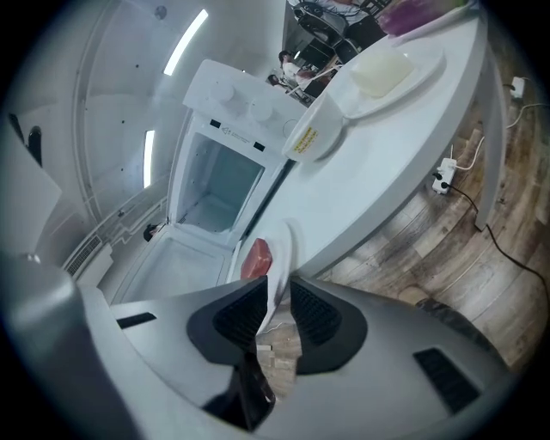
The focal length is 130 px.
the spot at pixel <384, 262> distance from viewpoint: 59.0 cm
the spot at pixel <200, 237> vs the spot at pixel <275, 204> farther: the spot at pixel <200, 237>
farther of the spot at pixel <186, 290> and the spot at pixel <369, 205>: the spot at pixel <186, 290>
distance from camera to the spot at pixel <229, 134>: 22.8 cm
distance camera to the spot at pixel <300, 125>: 18.1 cm
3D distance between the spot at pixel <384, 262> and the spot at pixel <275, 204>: 75.8 cm
